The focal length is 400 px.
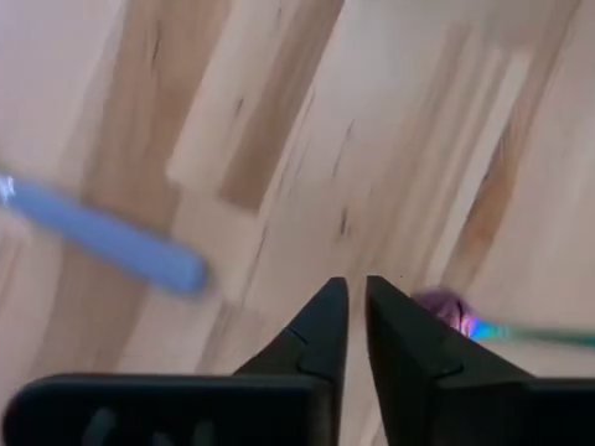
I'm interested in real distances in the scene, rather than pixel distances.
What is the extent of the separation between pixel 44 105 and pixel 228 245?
0.100m

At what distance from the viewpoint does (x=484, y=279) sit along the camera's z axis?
0.598 ft

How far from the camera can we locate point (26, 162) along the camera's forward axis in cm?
18.1

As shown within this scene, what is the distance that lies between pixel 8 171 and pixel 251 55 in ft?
0.384

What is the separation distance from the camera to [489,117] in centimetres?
17.9

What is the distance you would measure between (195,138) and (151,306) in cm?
7.7

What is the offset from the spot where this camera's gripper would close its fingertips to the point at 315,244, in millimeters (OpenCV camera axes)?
(-9, -10, 74)

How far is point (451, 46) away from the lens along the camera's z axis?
0.178 meters

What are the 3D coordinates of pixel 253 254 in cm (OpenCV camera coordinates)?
(-1.9, 1.4, 18.2)

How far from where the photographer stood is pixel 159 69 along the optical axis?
0.589 ft

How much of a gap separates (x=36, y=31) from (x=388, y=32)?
0.153m

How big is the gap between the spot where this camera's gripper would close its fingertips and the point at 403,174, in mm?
89

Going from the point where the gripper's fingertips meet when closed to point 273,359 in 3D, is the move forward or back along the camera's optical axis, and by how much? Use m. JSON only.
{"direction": "back", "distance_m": 0.045}

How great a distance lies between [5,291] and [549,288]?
248 mm

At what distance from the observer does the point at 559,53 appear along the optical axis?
0.178m

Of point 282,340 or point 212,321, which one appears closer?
point 282,340

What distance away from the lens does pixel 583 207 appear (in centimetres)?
18.1

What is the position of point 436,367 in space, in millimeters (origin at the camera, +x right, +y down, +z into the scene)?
(21, 22, 59)

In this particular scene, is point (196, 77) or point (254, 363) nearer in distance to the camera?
point (254, 363)

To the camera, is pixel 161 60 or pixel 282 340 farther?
pixel 161 60

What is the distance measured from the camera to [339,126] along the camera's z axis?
0.180 m

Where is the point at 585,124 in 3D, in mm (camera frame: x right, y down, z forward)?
(136, -46, 179)

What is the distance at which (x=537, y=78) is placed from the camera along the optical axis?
0.179 metres

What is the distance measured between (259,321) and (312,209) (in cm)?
5.6

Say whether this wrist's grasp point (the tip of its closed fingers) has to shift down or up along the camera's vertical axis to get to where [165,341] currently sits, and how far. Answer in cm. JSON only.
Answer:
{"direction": "down", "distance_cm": 3.3}
